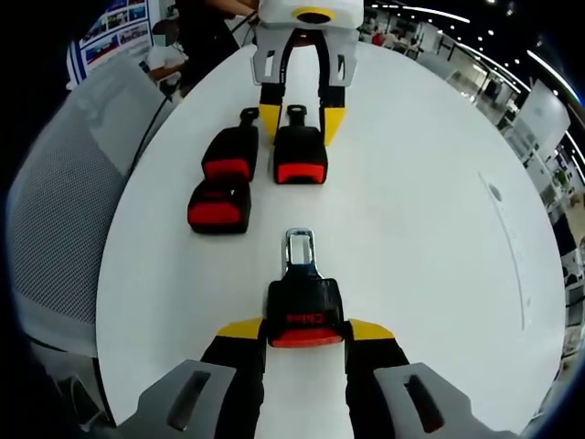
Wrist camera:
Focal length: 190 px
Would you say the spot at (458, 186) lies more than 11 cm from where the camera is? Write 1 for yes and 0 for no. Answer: 1
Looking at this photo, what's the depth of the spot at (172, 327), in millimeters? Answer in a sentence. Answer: In camera coordinates, the spot at (172, 327) has a depth of 123 mm.
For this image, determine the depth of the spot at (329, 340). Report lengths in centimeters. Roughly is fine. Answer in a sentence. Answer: The camera is separated from the spot at (329, 340) by 11 cm.
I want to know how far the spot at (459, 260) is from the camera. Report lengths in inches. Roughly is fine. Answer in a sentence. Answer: The estimated depth of the spot at (459, 260) from the camera is 6 in.
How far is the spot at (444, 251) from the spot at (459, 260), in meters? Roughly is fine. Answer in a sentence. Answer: The direct distance between the spot at (444, 251) and the spot at (459, 260) works out to 0.03 m.
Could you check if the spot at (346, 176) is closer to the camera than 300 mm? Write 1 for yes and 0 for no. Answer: 1
